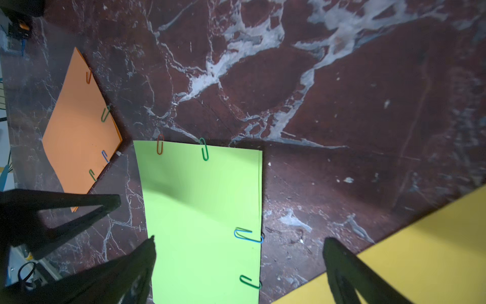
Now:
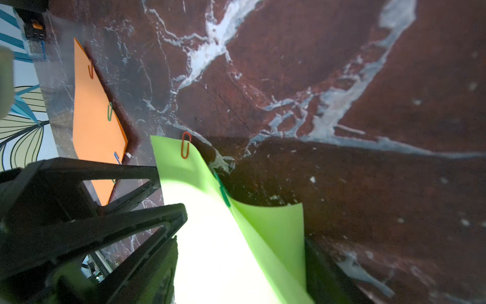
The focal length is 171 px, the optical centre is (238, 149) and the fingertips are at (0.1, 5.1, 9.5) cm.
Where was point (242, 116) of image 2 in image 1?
[227, 123]
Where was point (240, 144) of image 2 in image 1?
[224, 142]
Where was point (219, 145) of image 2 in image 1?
[208, 143]
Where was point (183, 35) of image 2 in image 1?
[187, 66]
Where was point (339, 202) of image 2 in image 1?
[283, 177]
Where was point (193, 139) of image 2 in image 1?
[188, 139]
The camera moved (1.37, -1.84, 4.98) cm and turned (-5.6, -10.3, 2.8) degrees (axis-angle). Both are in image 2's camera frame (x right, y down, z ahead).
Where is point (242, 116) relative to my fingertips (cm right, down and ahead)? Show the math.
Match in image 1: (227, 123)
Lens distortion: small, but non-square pixels can throw off triangulation
Depth by eye ~ 10.3 cm
Right of the camera = (x - centre x) * depth / focal length = (242 - 238) * 10.3 / 171 = 0.2 cm
Down from the camera = (y - centre y) * depth / focal length = (116 - 149) * 10.3 / 171 = -2.0 cm
From the fingertips = (right, down, depth) - fingertips = (0.2, -2.0, 10.3) - (0.1, 5.1, 9.5) = (0.1, -7.1, 0.8) cm
Between the fingers? no
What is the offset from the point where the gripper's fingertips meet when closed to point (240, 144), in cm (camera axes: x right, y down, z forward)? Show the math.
Match in image 1: (224, 142)
Lens distortion: small
Without the rotation = (224, 142) rotated by (5.6, 10.3, -2.8) degrees = (254, 125)
Disparity in y = 125 - 144 = -19 px
Pixels from centre = 125 - 149 = -24 px
Depth = (focal length * move down - pixels from centre * move ahead) / disparity = (171 * (-1.84) - (-24) * 4.98) / (-19) = (-314.64 - (-119.52)) / (-19) = -195.12 / (-19) = 10.3 cm
Right of the camera = (x - centre x) * depth / focal length = (240 - 238) * 10.3 / 171 = 0.1 cm
Down from the camera = (y - centre y) * depth / focal length = (144 - 149) * 10.3 / 171 = -0.3 cm
From the fingertips = (right, down, depth) - fingertips = (0.1, -0.3, 10.3) - (0.1, 5.1, 9.5) = (0.0, -5.4, 0.8) cm
Between the fingers? no
